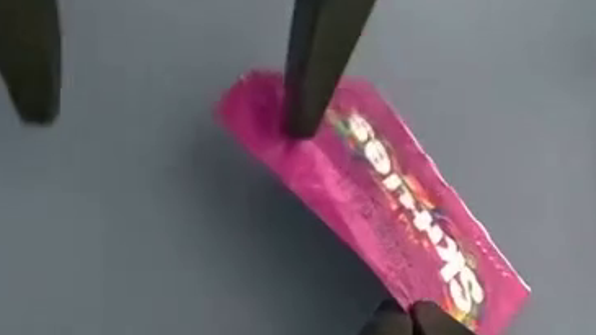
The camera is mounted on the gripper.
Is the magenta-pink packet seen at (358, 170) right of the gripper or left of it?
Left.
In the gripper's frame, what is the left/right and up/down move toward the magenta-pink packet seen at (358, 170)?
Left 12 mm; up 27 mm.
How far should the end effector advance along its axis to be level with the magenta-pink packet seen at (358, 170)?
Approx. 15 mm.
